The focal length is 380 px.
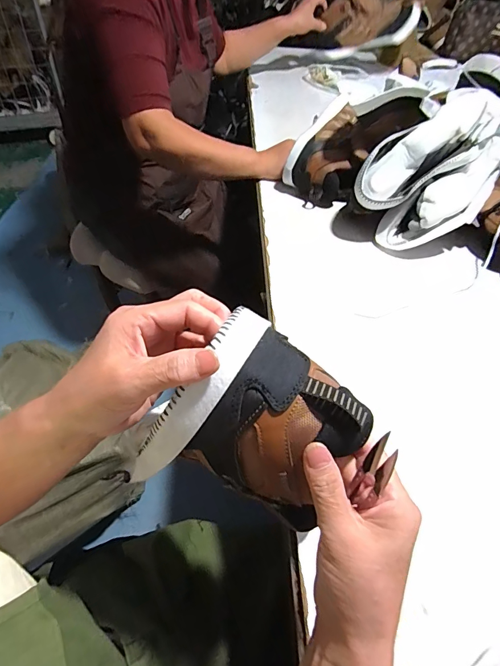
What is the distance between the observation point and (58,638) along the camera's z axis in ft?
0.734

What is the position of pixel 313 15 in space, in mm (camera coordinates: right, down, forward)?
(179, -903, 1156)

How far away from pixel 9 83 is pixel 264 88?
182.1 cm

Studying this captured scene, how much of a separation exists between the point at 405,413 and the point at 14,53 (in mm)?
2701

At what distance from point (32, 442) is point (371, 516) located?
0.217 m

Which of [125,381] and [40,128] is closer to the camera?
[125,381]

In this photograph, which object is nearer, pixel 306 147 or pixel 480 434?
pixel 480 434

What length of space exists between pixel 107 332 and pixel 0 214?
2.177m

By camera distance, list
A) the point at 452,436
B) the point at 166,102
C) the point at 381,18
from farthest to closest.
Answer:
1. the point at 381,18
2. the point at 166,102
3. the point at 452,436

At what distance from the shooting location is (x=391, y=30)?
1218 mm

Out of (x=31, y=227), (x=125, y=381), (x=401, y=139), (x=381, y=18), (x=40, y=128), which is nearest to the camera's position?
(x=125, y=381)

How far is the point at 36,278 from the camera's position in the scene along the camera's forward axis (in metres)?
1.636

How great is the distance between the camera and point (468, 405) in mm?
523

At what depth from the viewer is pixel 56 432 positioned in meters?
0.230

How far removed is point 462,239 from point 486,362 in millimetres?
264

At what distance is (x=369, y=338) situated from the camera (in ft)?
1.867

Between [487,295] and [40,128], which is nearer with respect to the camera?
[487,295]

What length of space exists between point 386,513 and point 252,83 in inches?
51.52

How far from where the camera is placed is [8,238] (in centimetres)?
181.5

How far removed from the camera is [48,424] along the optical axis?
0.229 m

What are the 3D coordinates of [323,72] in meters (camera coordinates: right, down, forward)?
(0.223, -0.793, 1.228)

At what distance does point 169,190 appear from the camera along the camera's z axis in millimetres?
994

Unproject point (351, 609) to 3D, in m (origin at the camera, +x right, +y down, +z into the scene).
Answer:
(0.055, 0.151, 0.202)
